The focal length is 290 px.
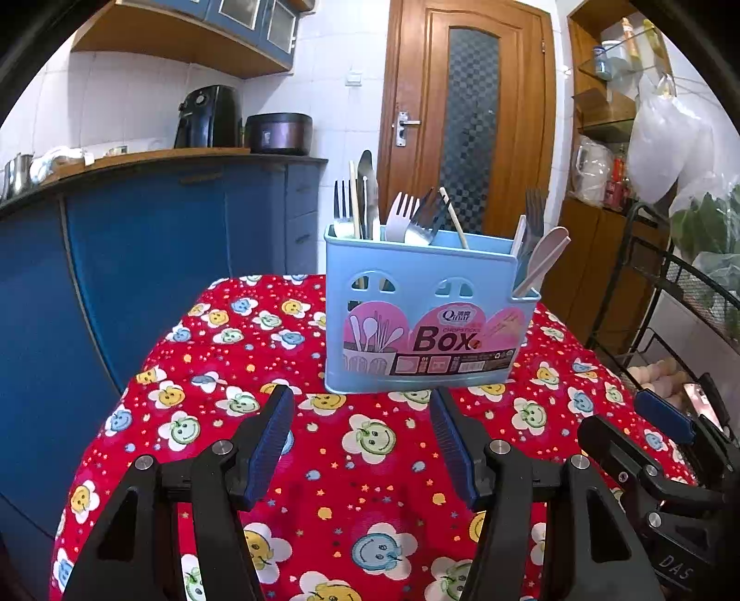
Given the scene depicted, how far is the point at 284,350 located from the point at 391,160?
4.006 ft

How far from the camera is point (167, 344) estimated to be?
286 mm

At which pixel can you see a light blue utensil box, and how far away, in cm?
(426,315), 20.8 cm

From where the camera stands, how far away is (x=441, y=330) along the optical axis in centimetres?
21.8

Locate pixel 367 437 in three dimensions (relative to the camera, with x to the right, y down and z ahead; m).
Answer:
(0.002, 0.088, 0.196)

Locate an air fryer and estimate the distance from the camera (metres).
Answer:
(208, 118), 0.668 metres

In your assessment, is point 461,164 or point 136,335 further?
point 461,164

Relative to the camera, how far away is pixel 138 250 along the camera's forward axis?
0.419 meters

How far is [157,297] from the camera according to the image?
50.1 cm

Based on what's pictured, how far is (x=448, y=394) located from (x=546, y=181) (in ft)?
4.920

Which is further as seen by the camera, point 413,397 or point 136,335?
point 136,335

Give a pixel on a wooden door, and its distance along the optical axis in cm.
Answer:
[467, 116], 104.3 cm

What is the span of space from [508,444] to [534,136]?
5.023 ft

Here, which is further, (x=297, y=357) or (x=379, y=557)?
(x=297, y=357)

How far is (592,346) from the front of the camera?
42.4 centimetres

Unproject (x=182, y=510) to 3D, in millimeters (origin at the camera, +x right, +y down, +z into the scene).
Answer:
(-117, 125, 125)

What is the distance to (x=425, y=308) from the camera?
208 millimetres

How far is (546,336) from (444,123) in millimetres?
1192

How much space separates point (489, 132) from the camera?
41.79 inches

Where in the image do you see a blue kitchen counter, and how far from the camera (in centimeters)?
(139, 241), 41.6 centimeters

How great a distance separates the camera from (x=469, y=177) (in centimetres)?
119.4

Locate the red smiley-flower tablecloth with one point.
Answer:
[352,463]

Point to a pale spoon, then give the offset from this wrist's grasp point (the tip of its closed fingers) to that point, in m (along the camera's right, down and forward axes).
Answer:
[541, 259], offset (0.150, -0.083, 0.075)
